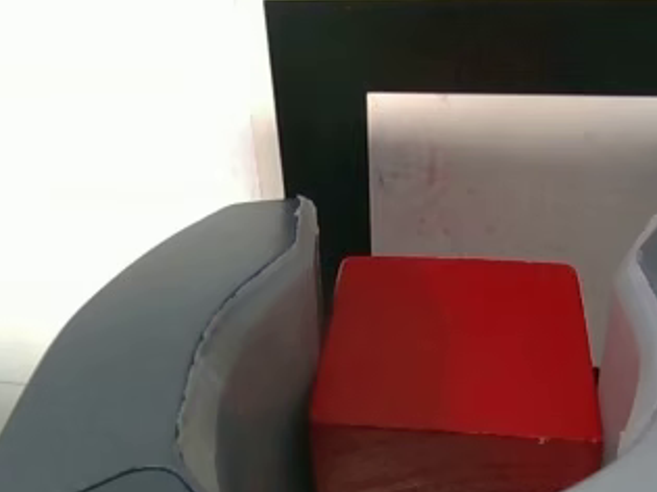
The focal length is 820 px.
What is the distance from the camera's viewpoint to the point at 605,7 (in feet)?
0.46

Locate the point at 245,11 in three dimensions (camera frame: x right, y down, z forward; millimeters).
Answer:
(-15, -42, 149)

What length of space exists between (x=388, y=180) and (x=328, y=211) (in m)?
0.01

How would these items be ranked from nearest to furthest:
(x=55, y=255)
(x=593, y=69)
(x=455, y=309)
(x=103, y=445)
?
(x=103, y=445), (x=455, y=309), (x=593, y=69), (x=55, y=255)

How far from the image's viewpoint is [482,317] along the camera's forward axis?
12.3 cm

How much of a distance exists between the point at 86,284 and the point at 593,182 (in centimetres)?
11.8

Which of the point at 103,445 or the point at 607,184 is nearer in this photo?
the point at 103,445

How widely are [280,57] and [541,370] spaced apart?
7.6cm

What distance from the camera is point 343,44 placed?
150mm

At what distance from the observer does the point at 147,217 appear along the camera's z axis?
18.2 cm

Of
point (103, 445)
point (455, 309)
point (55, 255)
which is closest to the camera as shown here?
point (103, 445)

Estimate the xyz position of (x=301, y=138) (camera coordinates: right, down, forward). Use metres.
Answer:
(-0.005, -0.021, 0.163)

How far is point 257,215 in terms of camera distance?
0.367 ft

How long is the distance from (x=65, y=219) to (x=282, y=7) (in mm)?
74

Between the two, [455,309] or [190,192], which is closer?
[455,309]

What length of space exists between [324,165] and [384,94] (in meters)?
0.02

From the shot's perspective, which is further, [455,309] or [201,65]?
[201,65]

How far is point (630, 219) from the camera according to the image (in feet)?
0.54

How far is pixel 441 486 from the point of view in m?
0.11

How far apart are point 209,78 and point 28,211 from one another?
0.06m

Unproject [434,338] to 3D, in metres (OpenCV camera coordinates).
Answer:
(0.016, 0.014, 0.120)

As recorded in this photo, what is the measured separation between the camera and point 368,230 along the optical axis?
17.5 cm

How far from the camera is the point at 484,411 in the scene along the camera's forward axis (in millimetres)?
108
